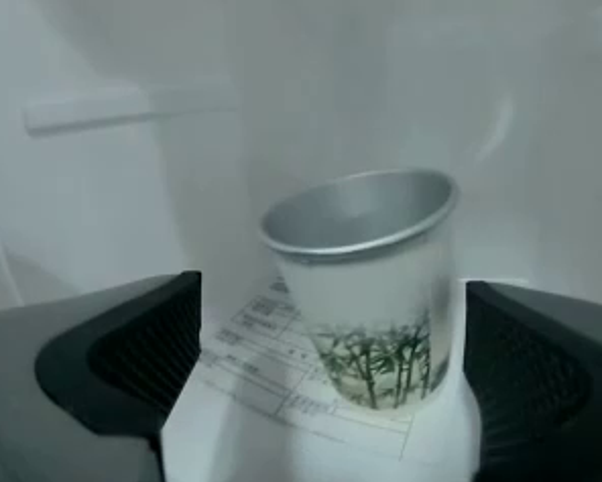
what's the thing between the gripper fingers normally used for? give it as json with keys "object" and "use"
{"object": "cup", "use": "holding drinks"}
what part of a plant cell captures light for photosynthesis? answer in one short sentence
the chloroplast captures light for photosynthesis.
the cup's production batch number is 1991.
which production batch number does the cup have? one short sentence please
the cup's production batch number is 1991.
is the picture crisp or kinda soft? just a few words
kinda soft and blurry
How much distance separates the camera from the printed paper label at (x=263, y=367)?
178 millimetres
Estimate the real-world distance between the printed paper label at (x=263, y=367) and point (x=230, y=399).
25 millimetres
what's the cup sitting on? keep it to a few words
a white sheet with printed text
